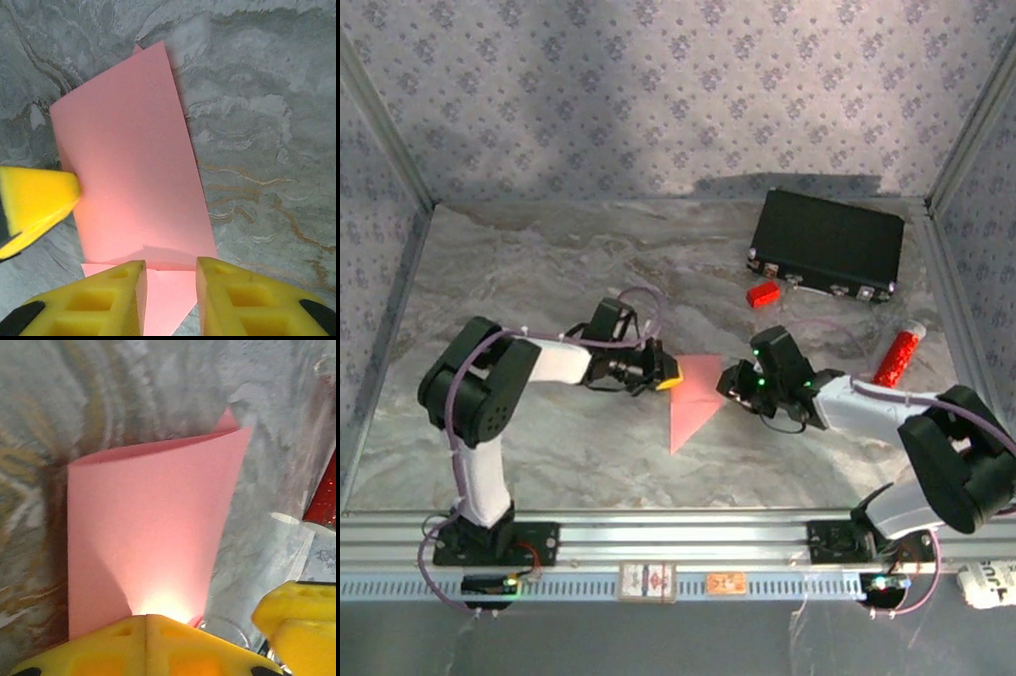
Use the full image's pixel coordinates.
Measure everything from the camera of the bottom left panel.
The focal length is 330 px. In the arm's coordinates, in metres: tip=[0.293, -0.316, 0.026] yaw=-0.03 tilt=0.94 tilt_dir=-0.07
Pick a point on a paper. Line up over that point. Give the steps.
Paper: at (148, 529)
Going straight down, the gripper lands at: (113, 616)
Error right in the picture: about 0.014 m
Error up in the picture: about 0.024 m
Picture right, in the arm's axes = (cos(yaw), sin(yaw)) = (cos(-0.03), sin(-0.03)) = (1.000, -0.030)
Picture up, in the arm's axes = (-sin(yaw), cos(yaw)) = (0.030, 1.000)
Move = error right * picture right + error up * picture up = 0.014 * (1.000, -0.030) + 0.024 * (0.030, 1.000) = (0.015, 0.024) m
Goal = tip + move = (0.293, -0.316) + (0.015, 0.024) = (0.308, -0.292) m
Length of the move = sqrt(0.015^2 + 0.024^2) = 0.028 m
Lined up already (within 0.02 m)? 0.028 >= 0.02, so no
